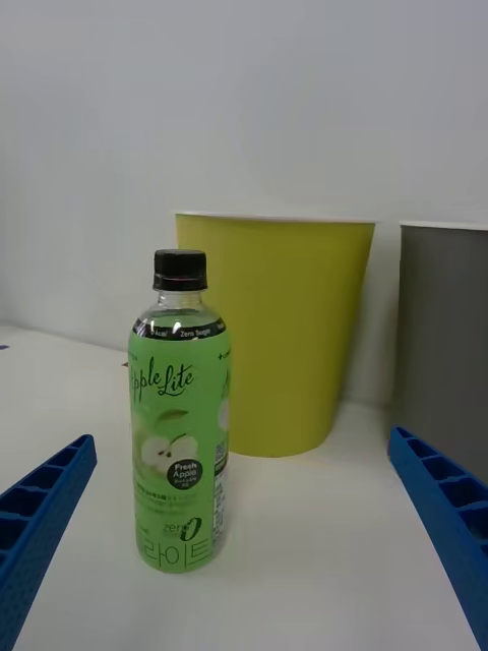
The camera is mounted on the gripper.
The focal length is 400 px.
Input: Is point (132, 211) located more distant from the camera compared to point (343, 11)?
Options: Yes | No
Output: Yes
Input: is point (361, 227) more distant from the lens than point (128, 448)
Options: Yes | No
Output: No
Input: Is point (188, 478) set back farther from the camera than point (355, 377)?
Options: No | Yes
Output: No
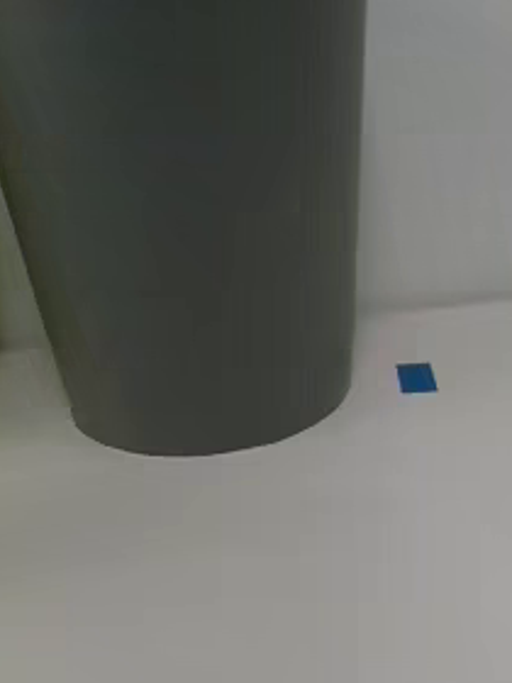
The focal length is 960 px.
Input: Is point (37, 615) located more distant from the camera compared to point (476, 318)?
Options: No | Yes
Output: No
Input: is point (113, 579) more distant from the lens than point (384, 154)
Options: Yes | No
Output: No
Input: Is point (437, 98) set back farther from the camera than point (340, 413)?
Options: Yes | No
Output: Yes
